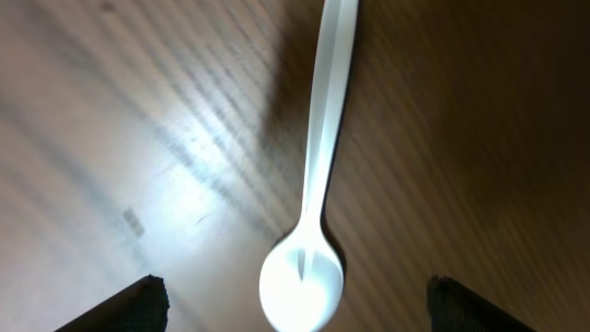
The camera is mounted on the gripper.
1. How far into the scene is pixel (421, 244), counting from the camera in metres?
0.157
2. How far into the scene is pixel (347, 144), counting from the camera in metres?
0.142
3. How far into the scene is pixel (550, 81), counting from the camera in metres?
0.129
